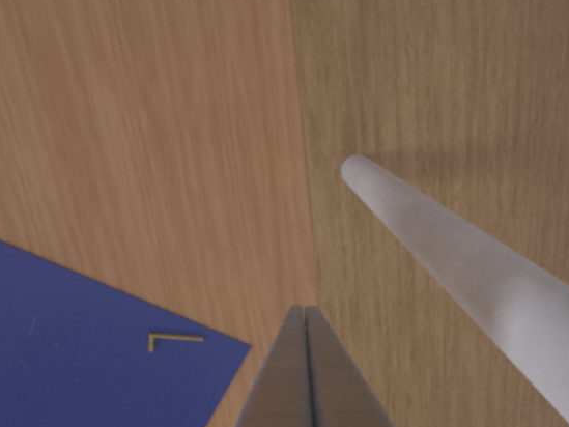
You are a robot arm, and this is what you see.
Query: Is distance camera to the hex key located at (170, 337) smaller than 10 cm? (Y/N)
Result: N.
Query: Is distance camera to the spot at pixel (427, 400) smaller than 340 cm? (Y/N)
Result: Y.
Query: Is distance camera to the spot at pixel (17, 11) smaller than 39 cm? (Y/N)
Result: Y.
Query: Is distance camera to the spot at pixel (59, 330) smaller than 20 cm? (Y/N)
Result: N.
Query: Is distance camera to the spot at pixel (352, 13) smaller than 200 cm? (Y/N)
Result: Y.
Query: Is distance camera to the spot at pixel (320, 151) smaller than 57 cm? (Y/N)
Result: N.
